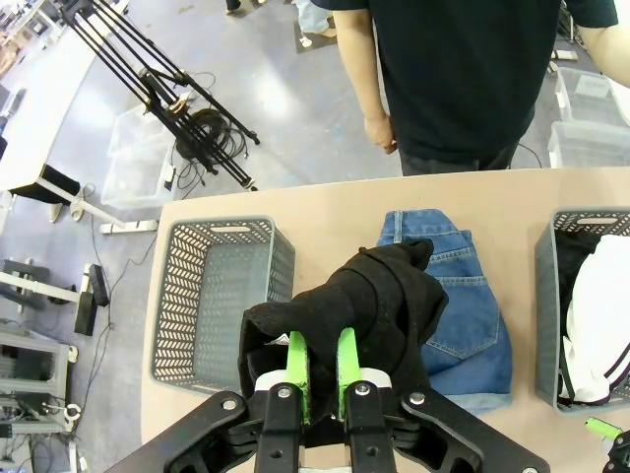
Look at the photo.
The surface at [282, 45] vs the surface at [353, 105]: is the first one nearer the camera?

No.

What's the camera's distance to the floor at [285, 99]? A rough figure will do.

About 2.0 m.

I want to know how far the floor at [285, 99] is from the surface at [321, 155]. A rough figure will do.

About 0.5 m.

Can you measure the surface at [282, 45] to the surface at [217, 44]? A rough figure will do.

About 0.6 m.

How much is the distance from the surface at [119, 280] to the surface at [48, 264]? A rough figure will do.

About 0.9 m.

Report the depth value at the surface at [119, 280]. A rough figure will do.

About 1.9 m.

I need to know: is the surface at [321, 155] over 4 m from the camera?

No.

